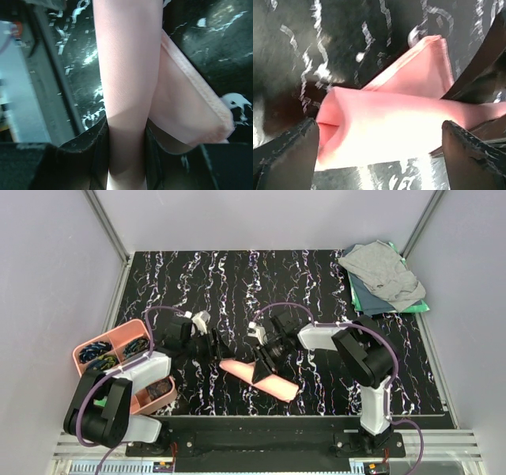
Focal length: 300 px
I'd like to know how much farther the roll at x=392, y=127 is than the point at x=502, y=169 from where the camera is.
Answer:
approximately 0.098 meters
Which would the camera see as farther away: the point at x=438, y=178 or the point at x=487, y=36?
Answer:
the point at x=438, y=178
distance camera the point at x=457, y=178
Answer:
approximately 0.124 meters
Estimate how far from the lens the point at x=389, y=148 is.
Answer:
approximately 0.188 meters
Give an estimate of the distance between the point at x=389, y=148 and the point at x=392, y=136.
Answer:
approximately 0.009 meters
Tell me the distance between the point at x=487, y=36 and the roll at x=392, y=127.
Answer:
approximately 0.088 meters
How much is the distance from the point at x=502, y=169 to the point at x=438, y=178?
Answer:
approximately 0.232 meters
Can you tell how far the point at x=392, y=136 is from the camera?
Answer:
approximately 0.186 meters
